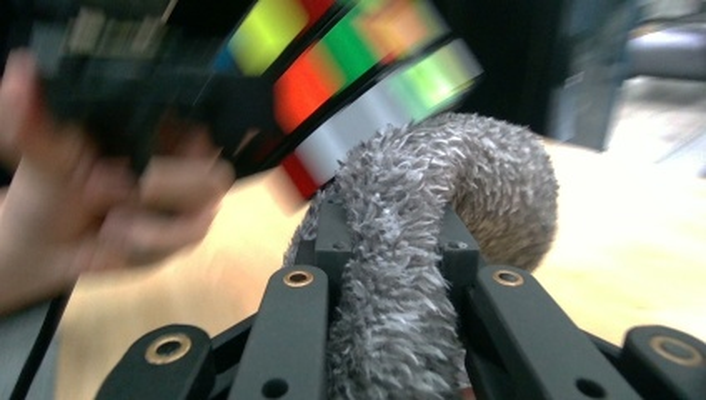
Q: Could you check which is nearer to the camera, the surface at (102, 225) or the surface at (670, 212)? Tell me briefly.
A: Should be the surface at (102, 225).
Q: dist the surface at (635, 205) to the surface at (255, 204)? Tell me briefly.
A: Around 41.1 cm.
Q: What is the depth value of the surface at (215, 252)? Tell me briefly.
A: The surface at (215, 252) sits about 36.2 cm away.
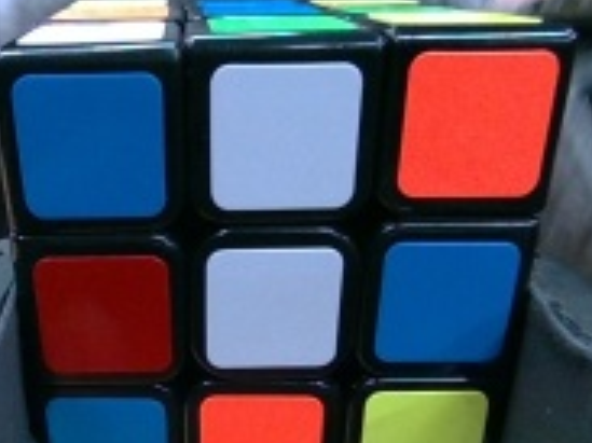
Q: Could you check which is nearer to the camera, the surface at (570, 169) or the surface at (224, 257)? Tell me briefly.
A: Should be the surface at (224, 257).
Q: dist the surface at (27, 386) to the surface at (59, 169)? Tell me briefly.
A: Around 2.9 cm.
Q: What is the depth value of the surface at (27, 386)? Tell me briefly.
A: The surface at (27, 386) sits about 8.3 cm away.
